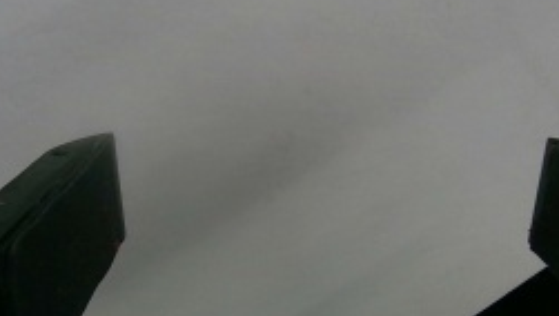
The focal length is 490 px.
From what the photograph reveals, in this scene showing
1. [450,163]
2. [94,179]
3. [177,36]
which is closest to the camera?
[94,179]

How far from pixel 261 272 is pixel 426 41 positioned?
0.312ft

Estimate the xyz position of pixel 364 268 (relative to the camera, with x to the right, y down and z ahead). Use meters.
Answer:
(0.029, 0.038, 0.170)

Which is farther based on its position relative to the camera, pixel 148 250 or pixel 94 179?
pixel 148 250

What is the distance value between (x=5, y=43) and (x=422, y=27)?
0.427 feet

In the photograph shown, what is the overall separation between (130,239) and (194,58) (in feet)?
0.201

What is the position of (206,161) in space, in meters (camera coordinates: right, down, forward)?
(-0.024, 0.001, 0.156)

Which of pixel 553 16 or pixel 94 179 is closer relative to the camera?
pixel 94 179

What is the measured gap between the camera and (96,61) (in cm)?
14.5

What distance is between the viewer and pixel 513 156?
0.171 m

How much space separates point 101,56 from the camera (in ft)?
0.476

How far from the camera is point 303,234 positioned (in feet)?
0.541

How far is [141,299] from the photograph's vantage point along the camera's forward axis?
0.160m

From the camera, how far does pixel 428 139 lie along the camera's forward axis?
0.543 feet

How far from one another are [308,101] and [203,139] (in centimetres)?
3.6

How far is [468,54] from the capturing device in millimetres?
162

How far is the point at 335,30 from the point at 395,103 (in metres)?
0.032

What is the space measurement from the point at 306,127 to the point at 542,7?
9.2cm

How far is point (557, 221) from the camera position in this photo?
0.283ft

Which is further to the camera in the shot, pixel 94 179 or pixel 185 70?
pixel 185 70

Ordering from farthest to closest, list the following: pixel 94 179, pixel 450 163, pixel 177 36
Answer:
1. pixel 450 163
2. pixel 177 36
3. pixel 94 179

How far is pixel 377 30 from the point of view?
15.6cm

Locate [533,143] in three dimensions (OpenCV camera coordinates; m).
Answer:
(0.090, -0.005, 0.172)
